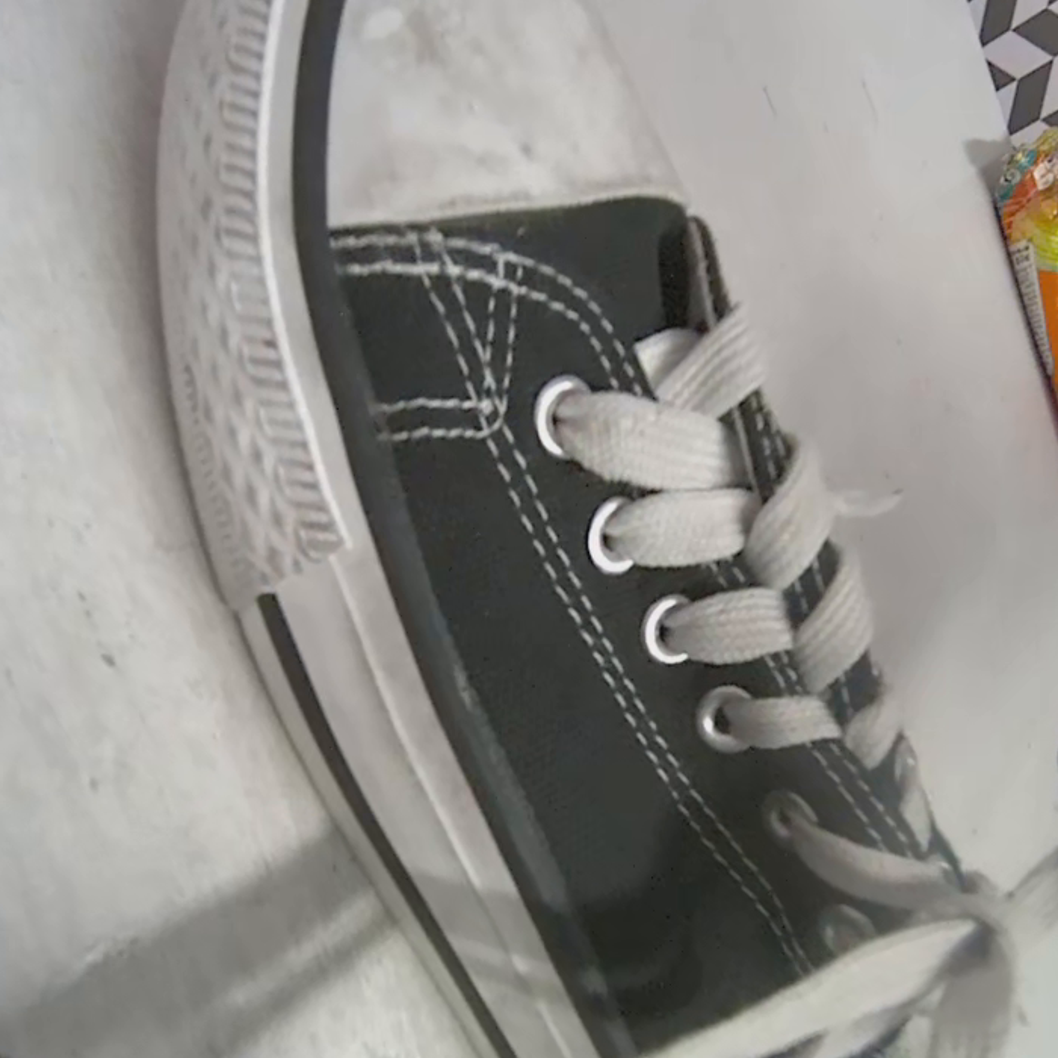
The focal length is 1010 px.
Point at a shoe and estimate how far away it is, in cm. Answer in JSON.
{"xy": [517, 511], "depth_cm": 12.7}
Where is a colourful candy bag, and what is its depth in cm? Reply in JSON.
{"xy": [1051, 197], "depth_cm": 45.3}
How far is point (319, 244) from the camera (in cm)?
11.3
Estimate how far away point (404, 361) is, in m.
0.12
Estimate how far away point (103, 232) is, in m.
0.13
